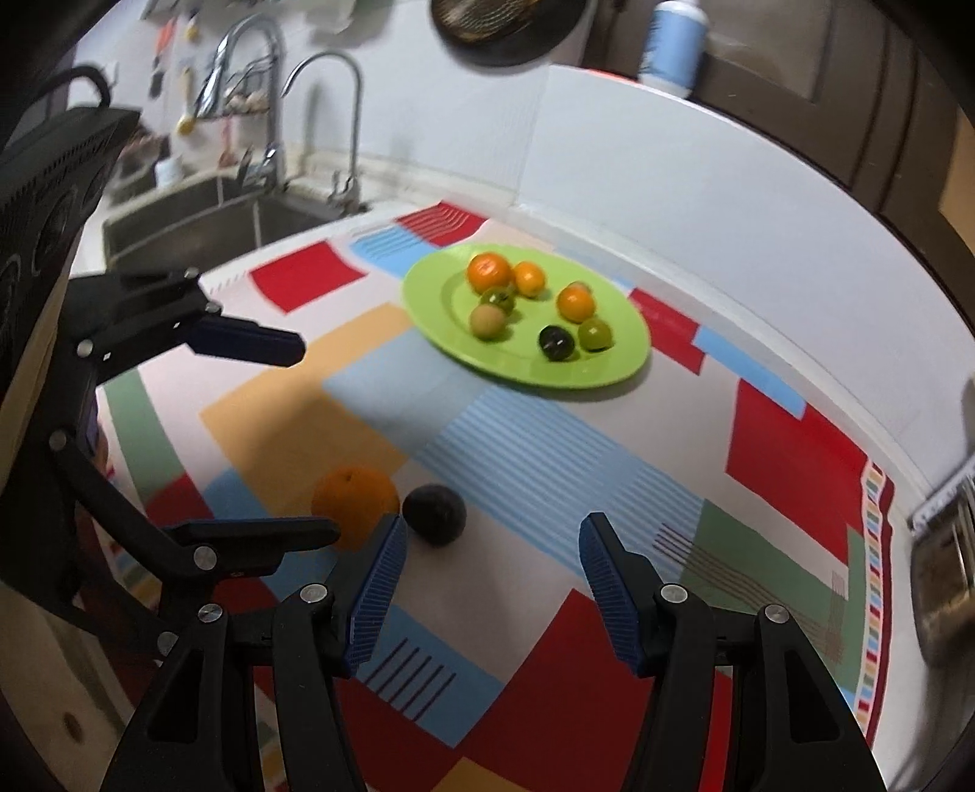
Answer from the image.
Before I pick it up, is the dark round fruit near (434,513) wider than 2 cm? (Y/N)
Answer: Y
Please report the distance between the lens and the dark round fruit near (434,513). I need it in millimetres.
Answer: About 164 mm.
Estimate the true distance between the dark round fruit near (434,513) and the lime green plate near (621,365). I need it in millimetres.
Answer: The distance is about 186 mm.
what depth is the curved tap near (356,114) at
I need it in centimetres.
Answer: It's roughly 35.2 cm from the lens.
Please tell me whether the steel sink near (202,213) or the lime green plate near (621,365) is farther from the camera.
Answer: That's the steel sink.
